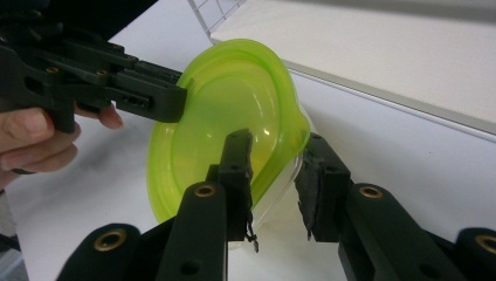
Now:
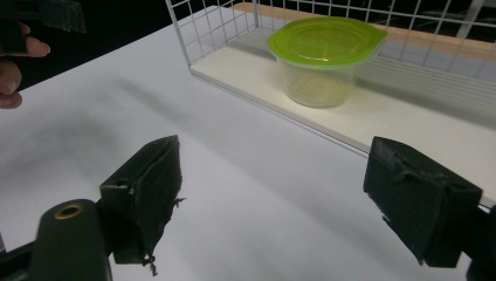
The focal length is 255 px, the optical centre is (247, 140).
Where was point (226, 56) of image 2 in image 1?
[254, 12]
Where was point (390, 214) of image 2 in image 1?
on the gripper
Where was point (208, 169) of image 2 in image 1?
hidden
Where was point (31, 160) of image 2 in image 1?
[52, 185]
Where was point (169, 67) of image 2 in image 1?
[185, 40]
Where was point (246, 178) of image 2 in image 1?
hidden
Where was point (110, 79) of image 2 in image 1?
hidden
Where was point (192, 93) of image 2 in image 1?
hidden
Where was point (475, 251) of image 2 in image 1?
on the gripper
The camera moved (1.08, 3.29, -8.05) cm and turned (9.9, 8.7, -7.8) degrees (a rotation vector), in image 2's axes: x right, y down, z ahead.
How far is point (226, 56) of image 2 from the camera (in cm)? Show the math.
Match in image 1: (254, 12)
Lens distortion: small
With the camera's turn undone = (254, 12) rotated by (-9.9, -8.7, 7.8) degrees = (229, 62)
Parallax in y = 62 - 56 = 6 px, too small to triangulate
Depth by eye ≈ 38.2 cm
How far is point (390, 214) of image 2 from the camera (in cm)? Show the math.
Match in image 1: it moves with the camera, so can't triangulate
Depth by eye ≈ 8.1 cm
